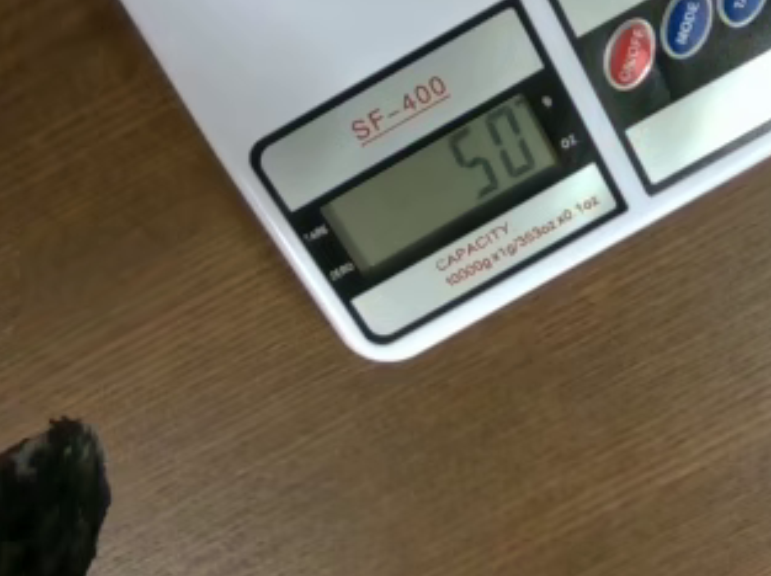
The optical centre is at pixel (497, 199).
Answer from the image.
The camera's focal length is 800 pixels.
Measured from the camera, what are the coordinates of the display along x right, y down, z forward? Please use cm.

(-0.9, 0.3, 18.3)

